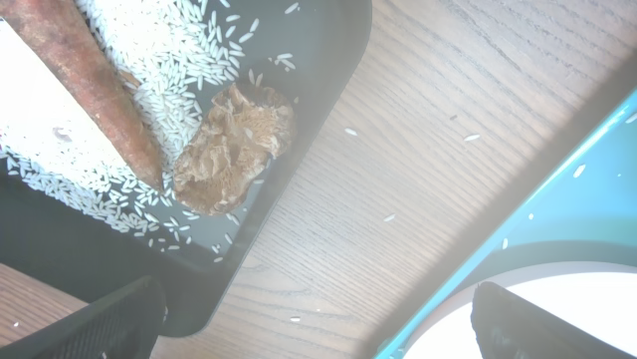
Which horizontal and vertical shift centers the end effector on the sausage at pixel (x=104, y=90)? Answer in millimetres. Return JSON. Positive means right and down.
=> {"right_mm": -95, "down_mm": -45}
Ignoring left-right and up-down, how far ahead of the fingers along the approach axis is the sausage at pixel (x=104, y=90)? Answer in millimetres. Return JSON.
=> {"answer_mm": 76}
